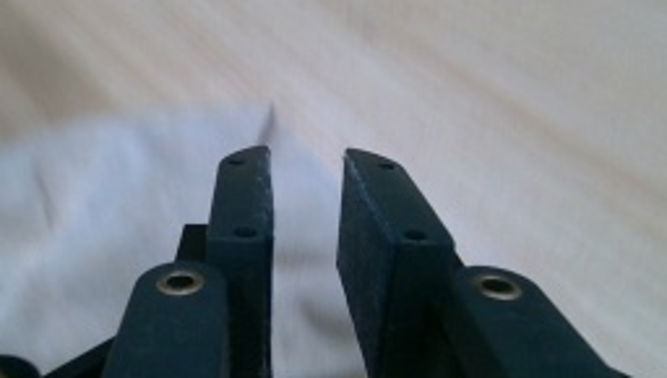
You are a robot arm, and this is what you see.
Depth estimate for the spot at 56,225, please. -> Around 0.164 meters.
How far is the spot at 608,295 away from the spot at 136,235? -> approx 0.137 meters
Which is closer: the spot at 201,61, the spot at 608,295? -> That's the spot at 608,295.
